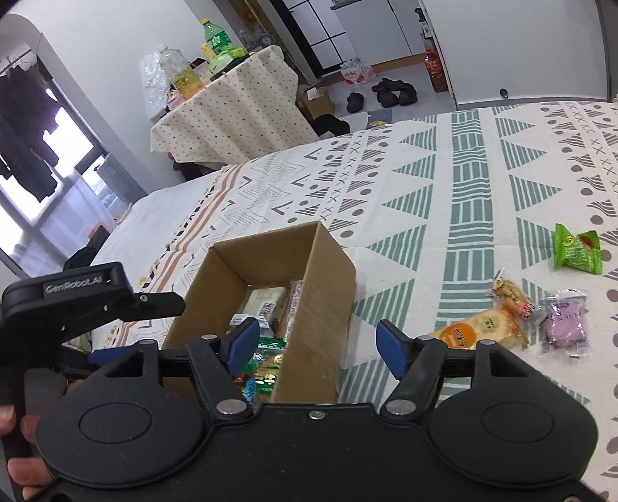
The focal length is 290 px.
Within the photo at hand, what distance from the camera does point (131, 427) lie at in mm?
42

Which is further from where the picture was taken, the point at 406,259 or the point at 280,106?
the point at 280,106

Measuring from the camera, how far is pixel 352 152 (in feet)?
1.754

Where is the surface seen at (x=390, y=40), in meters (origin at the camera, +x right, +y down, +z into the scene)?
(0.645, -1.857, 1.948)

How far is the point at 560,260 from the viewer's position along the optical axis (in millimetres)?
200

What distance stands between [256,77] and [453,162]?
2.294 ft

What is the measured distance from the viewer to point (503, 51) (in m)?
0.869

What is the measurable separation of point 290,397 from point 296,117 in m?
0.917

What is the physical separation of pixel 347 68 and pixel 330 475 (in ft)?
8.729

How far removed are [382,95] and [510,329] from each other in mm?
1831

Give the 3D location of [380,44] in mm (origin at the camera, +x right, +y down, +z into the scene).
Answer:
(566, -1853, 2016)

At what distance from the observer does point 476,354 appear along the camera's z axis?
0.251 ft

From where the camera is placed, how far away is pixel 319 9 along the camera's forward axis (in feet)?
7.254

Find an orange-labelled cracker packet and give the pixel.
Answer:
(475, 330)

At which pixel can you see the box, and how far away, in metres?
[321, 294], 0.230 metres

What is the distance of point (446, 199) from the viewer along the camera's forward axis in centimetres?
34.1

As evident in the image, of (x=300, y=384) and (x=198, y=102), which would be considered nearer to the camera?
(x=300, y=384)

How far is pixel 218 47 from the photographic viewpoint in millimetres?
801

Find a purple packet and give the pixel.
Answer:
(566, 321)

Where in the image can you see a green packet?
(576, 249)

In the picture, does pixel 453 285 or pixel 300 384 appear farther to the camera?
pixel 453 285
